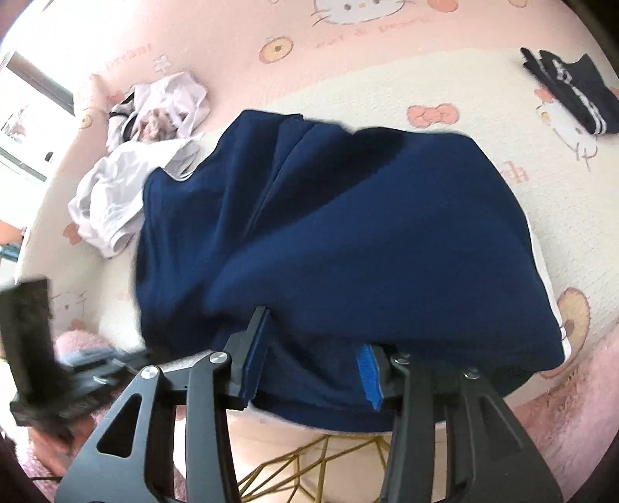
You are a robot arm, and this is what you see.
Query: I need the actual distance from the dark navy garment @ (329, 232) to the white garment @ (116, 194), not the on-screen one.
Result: 38.2 cm
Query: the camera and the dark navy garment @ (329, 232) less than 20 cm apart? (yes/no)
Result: yes
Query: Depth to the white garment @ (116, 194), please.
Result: 28.9 cm
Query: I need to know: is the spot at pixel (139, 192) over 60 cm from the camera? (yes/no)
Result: no
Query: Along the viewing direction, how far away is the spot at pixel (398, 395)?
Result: 6.2 cm
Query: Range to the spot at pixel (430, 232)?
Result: 9.8 cm
